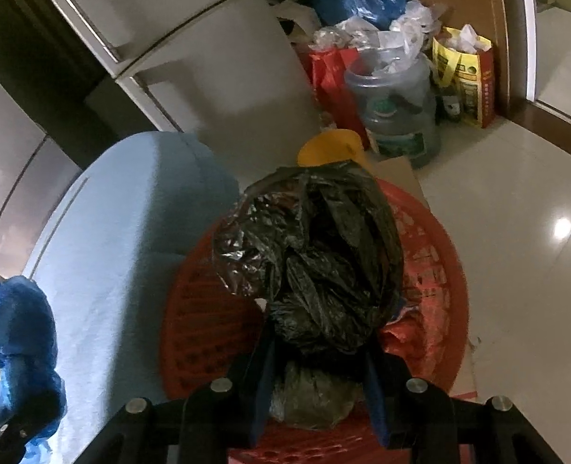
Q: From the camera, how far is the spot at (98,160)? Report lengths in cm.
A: About 61.4 centimeters
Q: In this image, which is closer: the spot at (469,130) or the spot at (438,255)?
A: The spot at (438,255)
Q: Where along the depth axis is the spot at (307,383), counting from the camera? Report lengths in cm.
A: About 10.2 centimeters
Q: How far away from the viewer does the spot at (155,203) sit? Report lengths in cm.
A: About 27.7 centimeters
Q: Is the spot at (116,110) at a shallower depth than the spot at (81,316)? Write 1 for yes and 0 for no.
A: 0
